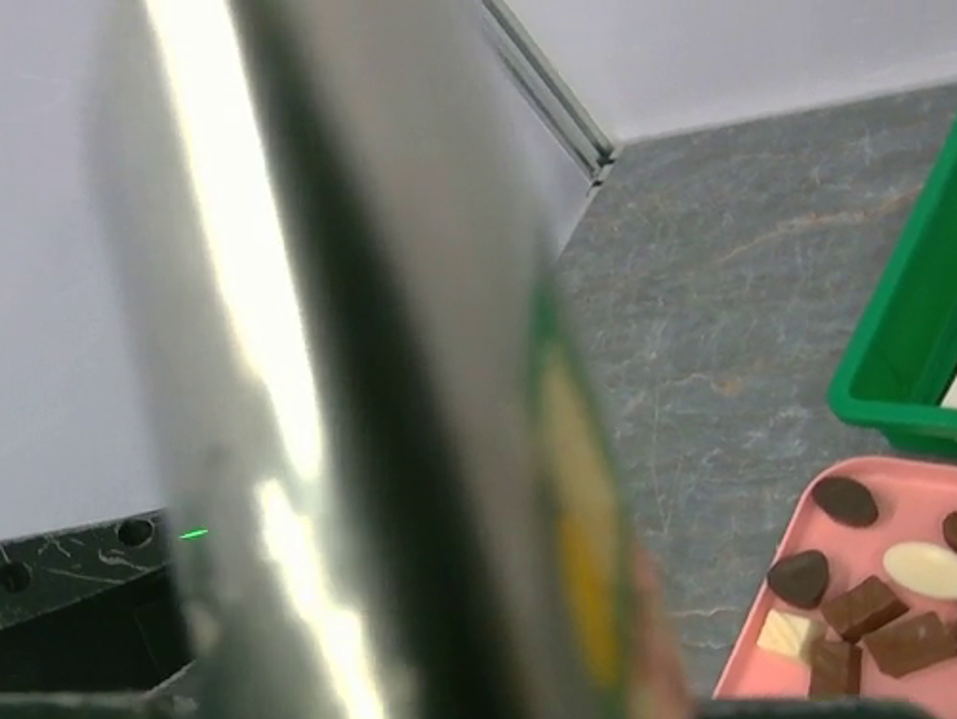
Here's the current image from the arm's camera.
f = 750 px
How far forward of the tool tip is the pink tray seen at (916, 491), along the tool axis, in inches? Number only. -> 6.7
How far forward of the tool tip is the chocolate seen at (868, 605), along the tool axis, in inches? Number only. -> 4.4
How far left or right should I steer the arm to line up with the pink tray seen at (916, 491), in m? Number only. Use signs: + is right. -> +0.305
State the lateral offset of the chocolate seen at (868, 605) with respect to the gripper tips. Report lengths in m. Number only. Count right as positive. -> +0.264
